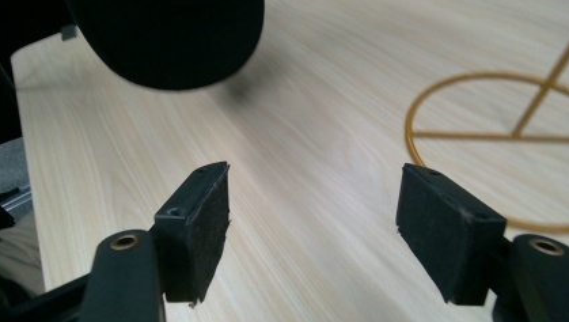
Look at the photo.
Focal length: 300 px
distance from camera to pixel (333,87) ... 299 mm
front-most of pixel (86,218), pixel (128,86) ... Pixel (86,218)
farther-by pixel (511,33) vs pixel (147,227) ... 82 mm
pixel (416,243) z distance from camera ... 92 mm
